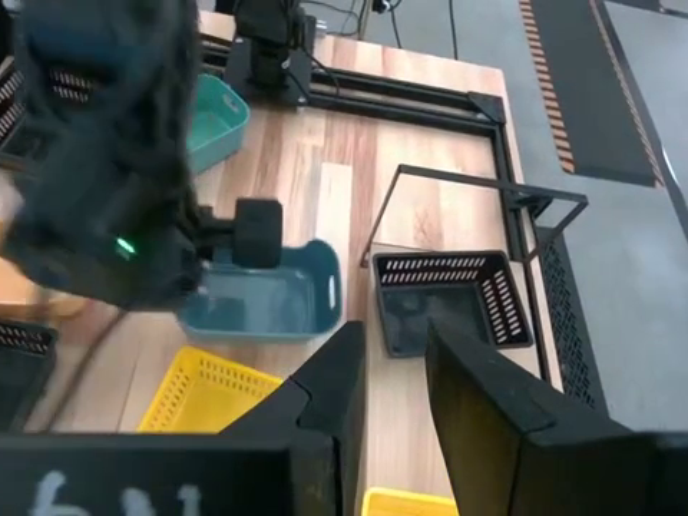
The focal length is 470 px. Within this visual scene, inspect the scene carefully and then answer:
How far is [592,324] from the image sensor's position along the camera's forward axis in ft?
5.398

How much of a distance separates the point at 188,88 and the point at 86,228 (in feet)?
0.295

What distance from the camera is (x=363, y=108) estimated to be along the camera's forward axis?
2.374 ft

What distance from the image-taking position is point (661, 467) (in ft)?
0.129

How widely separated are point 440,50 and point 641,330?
1.562 metres

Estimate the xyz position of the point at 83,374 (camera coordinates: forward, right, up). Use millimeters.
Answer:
(477, -267, -120)

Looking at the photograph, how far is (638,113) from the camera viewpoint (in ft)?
7.709

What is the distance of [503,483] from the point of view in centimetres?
7.0

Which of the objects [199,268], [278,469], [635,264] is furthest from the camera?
[635,264]

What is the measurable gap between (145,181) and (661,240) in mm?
2216

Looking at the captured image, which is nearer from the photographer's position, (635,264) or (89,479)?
(89,479)

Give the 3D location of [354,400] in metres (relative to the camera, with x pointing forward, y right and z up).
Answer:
(0.072, 0.002, -0.022)

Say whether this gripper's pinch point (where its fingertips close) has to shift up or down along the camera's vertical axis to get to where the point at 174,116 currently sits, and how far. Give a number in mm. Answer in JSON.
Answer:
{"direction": "up", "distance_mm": 95}

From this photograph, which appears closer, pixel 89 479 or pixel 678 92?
pixel 89 479

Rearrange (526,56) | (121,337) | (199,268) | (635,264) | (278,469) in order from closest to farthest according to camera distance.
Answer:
1. (278,469)
2. (199,268)
3. (121,337)
4. (635,264)
5. (526,56)

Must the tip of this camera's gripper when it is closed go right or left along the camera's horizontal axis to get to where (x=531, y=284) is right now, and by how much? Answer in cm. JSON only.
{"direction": "right", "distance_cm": 23.7}

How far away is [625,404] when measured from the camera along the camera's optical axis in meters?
1.508

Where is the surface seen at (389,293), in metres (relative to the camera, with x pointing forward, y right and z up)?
(0.549, 0.054, -0.042)

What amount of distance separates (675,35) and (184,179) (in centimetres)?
357.2

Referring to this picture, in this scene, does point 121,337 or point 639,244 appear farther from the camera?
point 639,244

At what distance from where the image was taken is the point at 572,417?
0.061m

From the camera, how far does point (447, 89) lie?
2.539 ft

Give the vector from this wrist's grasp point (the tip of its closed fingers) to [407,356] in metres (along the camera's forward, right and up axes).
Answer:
(0.371, 0.054, -0.083)

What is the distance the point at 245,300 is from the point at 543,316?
0.378 meters

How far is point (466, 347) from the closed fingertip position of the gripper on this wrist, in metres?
0.024

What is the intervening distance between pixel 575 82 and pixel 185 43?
2.626 metres

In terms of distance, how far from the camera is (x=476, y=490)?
0.265ft
